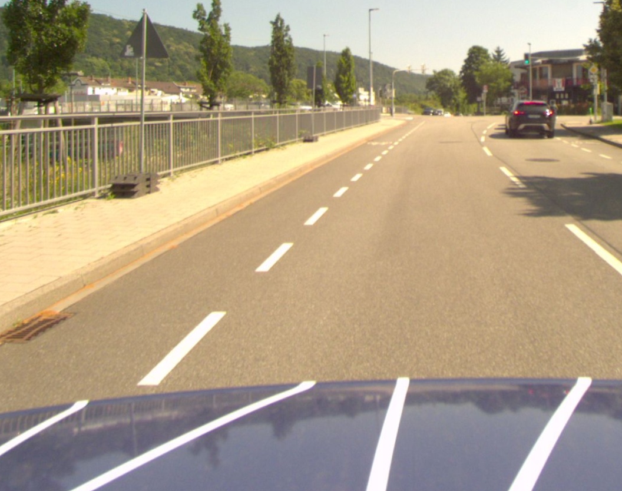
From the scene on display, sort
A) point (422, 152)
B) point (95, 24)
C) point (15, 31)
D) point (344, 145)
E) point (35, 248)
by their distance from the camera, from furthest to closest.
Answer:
point (344, 145) > point (422, 152) > point (95, 24) > point (15, 31) > point (35, 248)

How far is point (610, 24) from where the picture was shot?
22.1 m

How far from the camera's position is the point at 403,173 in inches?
495

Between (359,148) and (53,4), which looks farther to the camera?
(359,148)

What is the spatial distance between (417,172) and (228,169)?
14.9 ft

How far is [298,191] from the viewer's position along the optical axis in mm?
10952

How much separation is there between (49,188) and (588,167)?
1124 centimetres

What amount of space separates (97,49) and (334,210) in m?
5.71

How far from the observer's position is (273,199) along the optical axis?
10188 mm

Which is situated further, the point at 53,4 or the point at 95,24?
the point at 95,24

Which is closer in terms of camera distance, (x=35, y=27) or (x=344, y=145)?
(x=35, y=27)

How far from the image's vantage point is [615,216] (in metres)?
7.07

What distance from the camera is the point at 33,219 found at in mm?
8553

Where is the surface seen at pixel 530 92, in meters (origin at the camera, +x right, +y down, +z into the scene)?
(31.04, -20.93, 69.82)

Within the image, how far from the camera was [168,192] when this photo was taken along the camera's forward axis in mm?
10135

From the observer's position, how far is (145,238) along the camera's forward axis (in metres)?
7.09

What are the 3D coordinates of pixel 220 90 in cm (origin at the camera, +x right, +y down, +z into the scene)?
(-274, -470, 1649)

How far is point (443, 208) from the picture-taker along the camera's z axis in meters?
8.25

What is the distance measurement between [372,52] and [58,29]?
34.1m

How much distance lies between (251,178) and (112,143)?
128 inches

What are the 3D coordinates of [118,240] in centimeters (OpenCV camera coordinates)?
(-221, -13, 700)

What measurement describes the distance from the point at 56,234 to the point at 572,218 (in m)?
6.66

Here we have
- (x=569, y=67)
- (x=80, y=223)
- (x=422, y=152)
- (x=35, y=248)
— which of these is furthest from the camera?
(x=569, y=67)
